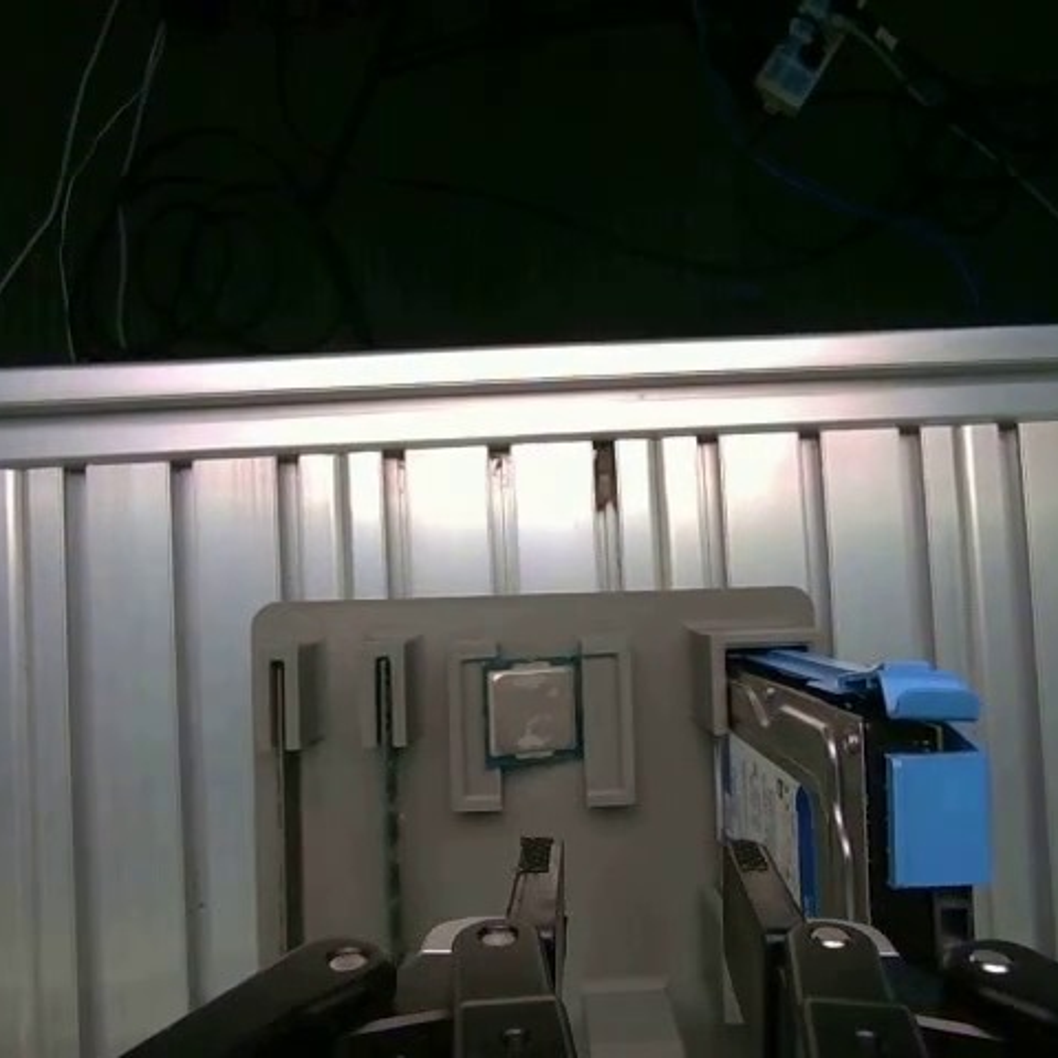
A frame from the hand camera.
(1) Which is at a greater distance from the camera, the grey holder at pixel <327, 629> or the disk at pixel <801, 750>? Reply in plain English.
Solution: The grey holder, it's more distant.
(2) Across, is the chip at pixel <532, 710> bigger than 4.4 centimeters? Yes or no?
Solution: No.
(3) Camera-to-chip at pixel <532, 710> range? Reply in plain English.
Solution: About 31.0 centimeters.
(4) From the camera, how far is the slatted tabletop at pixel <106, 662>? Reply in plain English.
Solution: About 32.1 centimeters.
